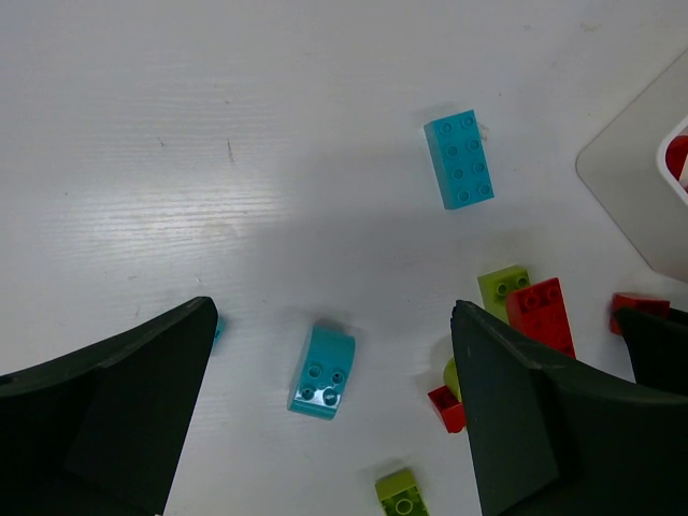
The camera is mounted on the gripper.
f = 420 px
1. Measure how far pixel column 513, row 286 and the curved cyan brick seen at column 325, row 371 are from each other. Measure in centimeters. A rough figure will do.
I get 15 cm.
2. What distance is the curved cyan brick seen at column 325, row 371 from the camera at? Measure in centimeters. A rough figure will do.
Its depth is about 28 cm.
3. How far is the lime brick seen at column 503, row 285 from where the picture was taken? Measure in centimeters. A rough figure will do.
About 31 cm.
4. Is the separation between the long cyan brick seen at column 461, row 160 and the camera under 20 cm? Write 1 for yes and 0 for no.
0
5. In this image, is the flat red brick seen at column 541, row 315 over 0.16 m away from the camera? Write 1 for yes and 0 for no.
1
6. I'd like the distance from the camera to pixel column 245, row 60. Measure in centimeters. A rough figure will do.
Roughly 29 cm.
